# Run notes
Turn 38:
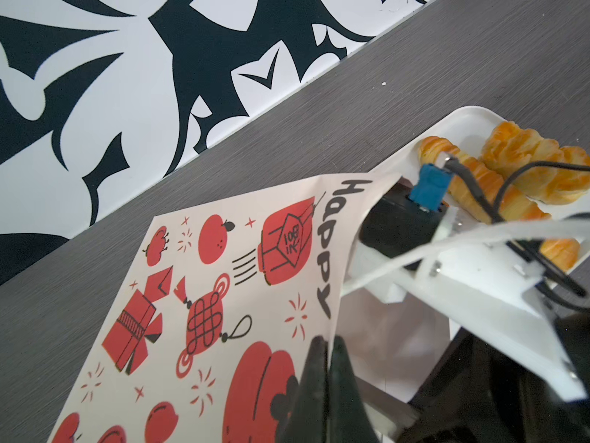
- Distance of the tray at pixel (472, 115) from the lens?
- Relative to the camera, the tray at pixel (472, 115) sits at a depth of 33.0cm.
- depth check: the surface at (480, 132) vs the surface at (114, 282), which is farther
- Out of the surface at (480, 132) and the surface at (114, 282), the one further from the camera is the surface at (114, 282).
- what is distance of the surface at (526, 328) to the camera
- The depth of the surface at (526, 328) is 8.6cm.
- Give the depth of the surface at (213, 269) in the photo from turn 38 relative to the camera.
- The surface at (213, 269) in the photo from turn 38 appears at a camera distance of 19.1cm.
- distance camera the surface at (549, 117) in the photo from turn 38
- The range from the camera to the surface at (549, 117) in the photo from turn 38 is 29.8cm.
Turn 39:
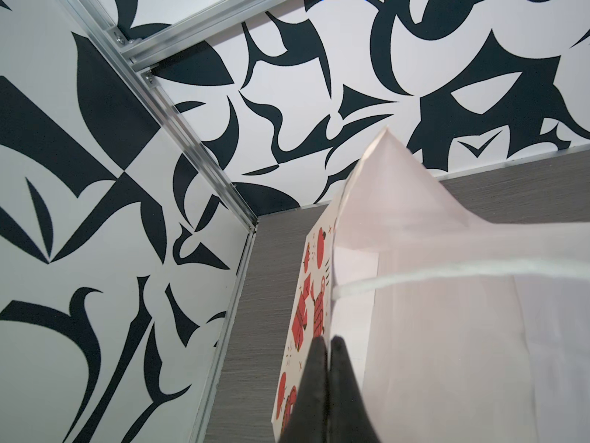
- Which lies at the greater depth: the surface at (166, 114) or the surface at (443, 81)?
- Of the two, the surface at (166, 114) and the surface at (443, 81), the farther is the surface at (166, 114).
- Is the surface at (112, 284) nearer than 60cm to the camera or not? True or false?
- True
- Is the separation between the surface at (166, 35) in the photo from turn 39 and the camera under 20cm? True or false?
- False
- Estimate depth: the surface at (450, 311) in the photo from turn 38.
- The surface at (450, 311) in the photo from turn 38 appears at a camera distance of 9.3cm.
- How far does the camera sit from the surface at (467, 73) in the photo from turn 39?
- The distance between the lens and the surface at (467, 73) in the photo from turn 39 is 39.8cm.
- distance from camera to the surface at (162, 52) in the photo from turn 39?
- As far as I can tell, the surface at (162, 52) in the photo from turn 39 is 42.3cm from the camera.
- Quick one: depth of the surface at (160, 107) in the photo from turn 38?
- The camera sees the surface at (160, 107) in the photo from turn 38 at a depth of 41.7cm.
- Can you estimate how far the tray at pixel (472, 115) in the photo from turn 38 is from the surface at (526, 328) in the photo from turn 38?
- The distance of the surface at (526, 328) in the photo from turn 38 from the tray at pixel (472, 115) in the photo from turn 38 is about 35.1cm.
